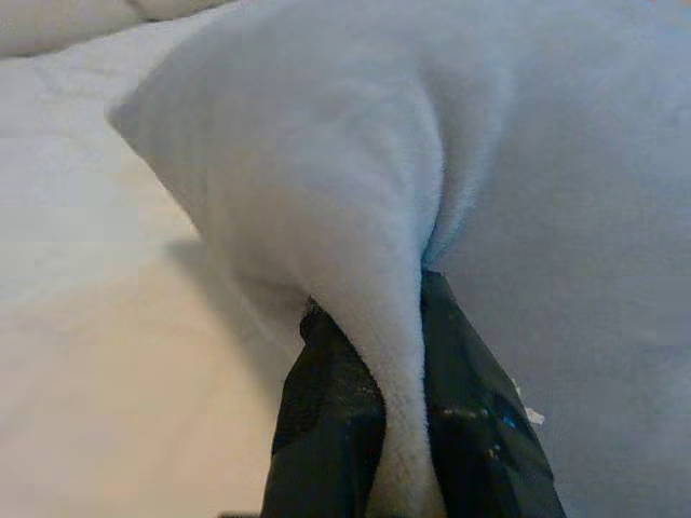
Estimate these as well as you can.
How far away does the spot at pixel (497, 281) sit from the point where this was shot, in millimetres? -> About 102 millimetres from the camera.
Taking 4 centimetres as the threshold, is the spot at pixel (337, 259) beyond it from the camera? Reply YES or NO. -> YES
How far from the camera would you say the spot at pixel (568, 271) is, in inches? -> Looks like 3.9 inches.
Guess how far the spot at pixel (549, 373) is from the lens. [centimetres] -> The depth is 9.6 centimetres.
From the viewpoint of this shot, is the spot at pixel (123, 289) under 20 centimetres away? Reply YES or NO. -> NO
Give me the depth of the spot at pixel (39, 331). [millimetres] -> 303 millimetres from the camera.
